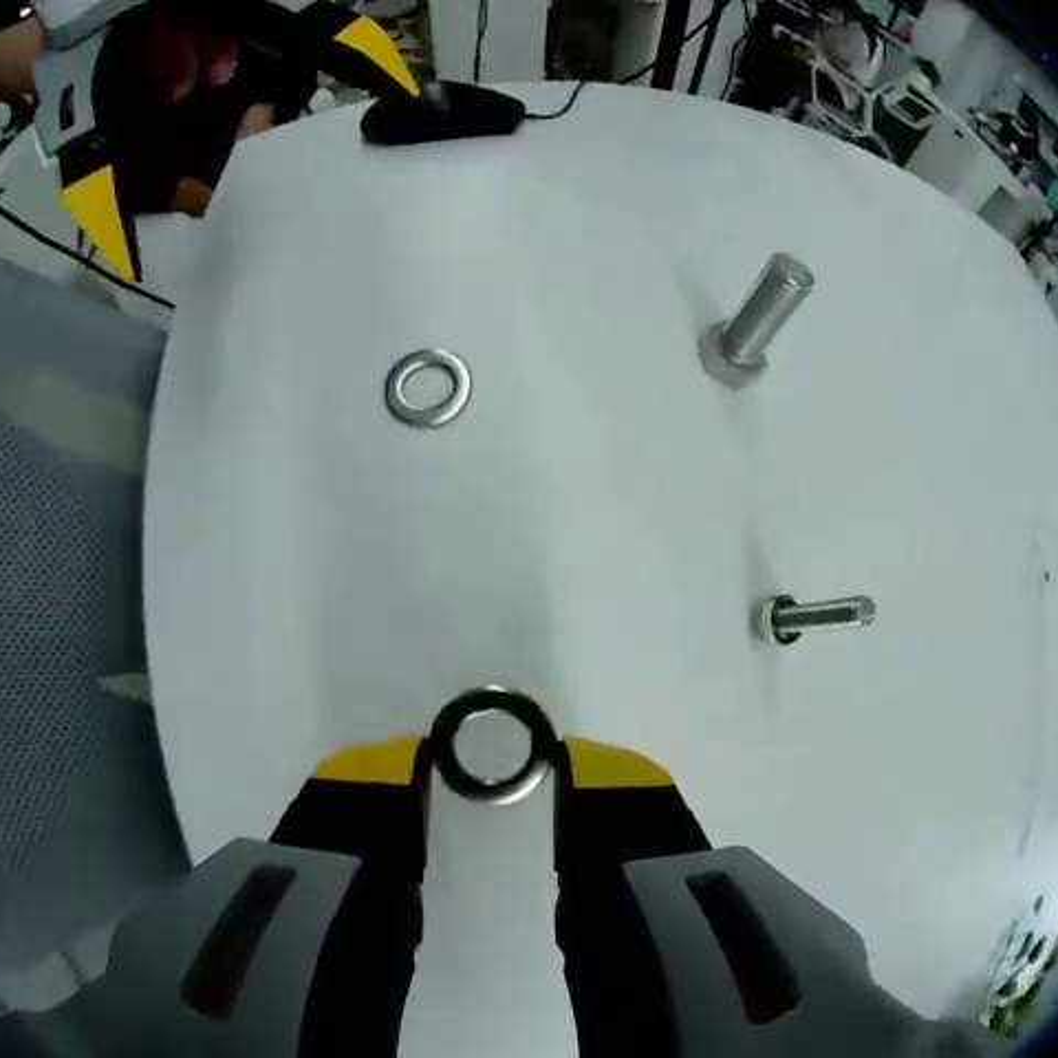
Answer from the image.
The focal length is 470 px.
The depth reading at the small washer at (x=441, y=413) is 7 in.
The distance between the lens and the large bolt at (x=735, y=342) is 6 in.
